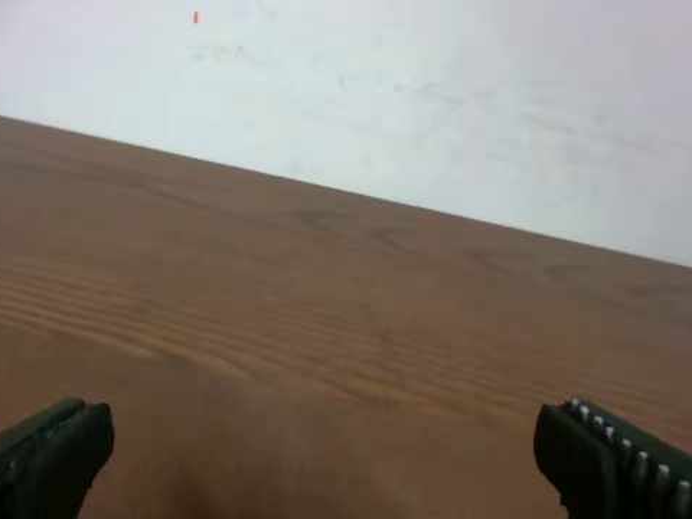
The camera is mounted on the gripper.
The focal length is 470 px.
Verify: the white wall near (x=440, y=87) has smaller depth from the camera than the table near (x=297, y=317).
Nope
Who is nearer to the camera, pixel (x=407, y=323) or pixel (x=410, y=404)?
pixel (x=410, y=404)
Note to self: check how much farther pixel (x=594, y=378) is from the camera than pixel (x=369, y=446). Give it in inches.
4.2
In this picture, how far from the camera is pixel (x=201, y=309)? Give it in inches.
14.4
